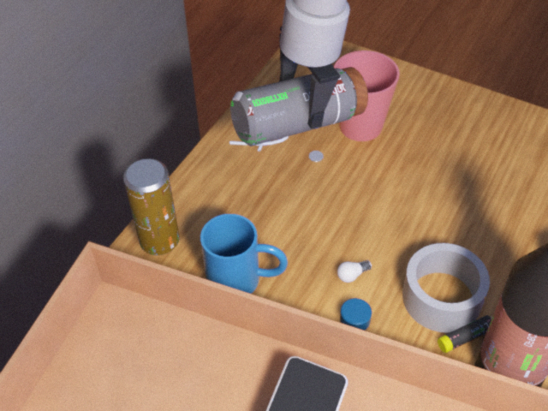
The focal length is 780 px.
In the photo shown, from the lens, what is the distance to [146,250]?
100.4cm

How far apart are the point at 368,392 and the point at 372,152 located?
37.6 centimetres

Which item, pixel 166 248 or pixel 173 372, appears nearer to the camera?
pixel 173 372

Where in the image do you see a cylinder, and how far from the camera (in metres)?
[356,313], 0.927 metres

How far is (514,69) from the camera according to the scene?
2548 millimetres

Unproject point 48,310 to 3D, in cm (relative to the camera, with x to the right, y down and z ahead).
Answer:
(-25.3, 11.7, 87.3)

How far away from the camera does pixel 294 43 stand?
31.46 inches

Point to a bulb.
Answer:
[353, 270]

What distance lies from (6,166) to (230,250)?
0.399m

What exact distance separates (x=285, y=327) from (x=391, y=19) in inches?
79.94

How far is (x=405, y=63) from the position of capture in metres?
1.244

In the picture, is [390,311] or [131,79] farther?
[131,79]

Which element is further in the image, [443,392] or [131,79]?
[131,79]

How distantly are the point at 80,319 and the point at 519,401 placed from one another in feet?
1.687

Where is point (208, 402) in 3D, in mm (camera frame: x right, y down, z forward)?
(-74, 222, 877)

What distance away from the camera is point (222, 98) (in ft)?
8.131

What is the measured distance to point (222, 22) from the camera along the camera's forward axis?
2.725 metres

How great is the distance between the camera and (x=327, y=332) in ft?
2.855

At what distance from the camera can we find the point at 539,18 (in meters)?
2.716
